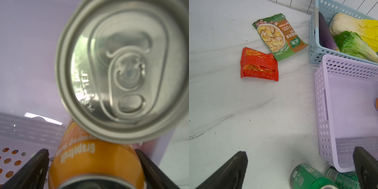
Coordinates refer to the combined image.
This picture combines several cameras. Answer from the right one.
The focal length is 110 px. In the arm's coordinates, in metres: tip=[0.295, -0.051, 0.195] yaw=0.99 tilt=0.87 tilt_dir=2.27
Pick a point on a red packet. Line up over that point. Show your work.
Red packet: at (259, 67)
Going straight down, the gripper lands at: (268, 142)
Gap right in the image ≈ -0.041 m
Gap up in the image ≈ 0.173 m
Image right, in the arm's axes = (cos(yaw), sin(yaw)) = (cos(0.99), sin(0.99)) = (0.549, 0.836)
Image up, in the arm's axes = (-sin(yaw), cos(yaw)) = (-0.836, 0.549)
Move = gap right · image right + gap up · image up = -0.041 · (0.549, 0.836) + 0.173 · (-0.836, 0.549) = (-0.167, 0.061) m
Goal = tip + move = (0.295, -0.051) + (-0.167, 0.061) = (0.128, 0.010) m
Length of the move = √((-0.167)² + 0.061²) = 0.178 m
Lined up before moving (within 0.02 m)? 0.178 ≥ 0.02, so no
